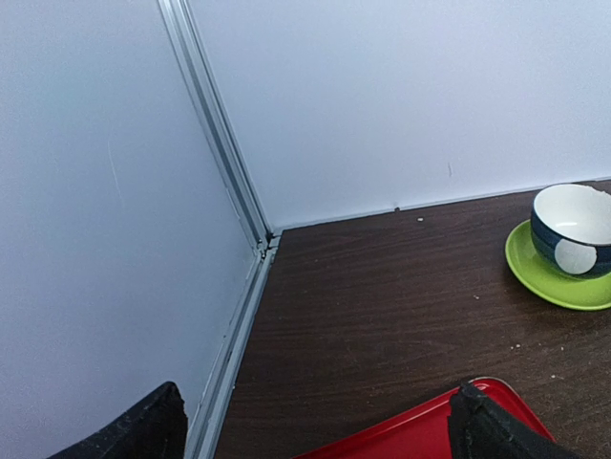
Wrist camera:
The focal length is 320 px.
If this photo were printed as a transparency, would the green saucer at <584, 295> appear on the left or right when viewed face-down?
Left
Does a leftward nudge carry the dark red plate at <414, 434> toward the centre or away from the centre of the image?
Toward the centre
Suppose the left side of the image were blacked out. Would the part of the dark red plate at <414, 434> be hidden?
No
